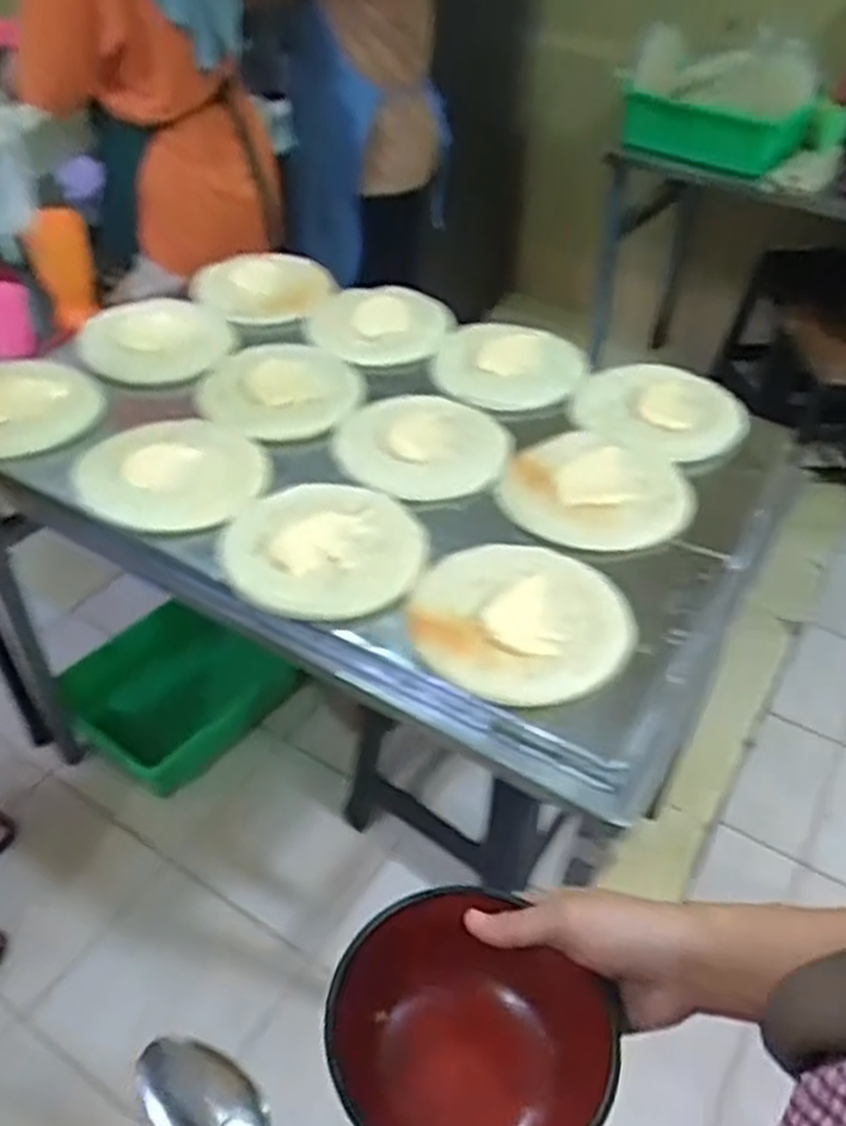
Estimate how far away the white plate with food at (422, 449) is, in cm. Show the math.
Opposite edges: (344, 421), (498, 478)
Physical span ≈ 19.7 cm
Span in pixels = √((498 - 344)² + (478 - 421)²) = 164 px
Focal length ≈ 860 px
Depth = focal length · physical span / span in pixels = 860 · 19.7 / 164 = 103.3 cm
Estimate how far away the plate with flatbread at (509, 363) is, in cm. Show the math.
Opposite edges: (434, 357), (580, 382)
Physical span ≈ 20.0 cm
Span in pixels = √((580 - 434)² + (382 - 357)²) = 148 px
Depth = focal length · physical span / span in pixels = 860 · 20.0 / 148 = 116.2 cm
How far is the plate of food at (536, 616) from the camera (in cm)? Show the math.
Opposite edges: (408, 627), (637, 627)
Physical span ≈ 21.4 cm
Span in pixels = 637 - 408 = 229 px
Depth = focal length · physical span / span in pixels = 860 · 21.4 / 229 = 80.4 cm
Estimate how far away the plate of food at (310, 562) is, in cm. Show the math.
Opposite edges: (218, 553), (428, 553)
Physical span ≈ 21.5 cm
Span in pixels = 428 - 218 = 210 px
Depth = focal length · physical span / span in pixels = 860 · 21.5 / 210 = 88.0 cm
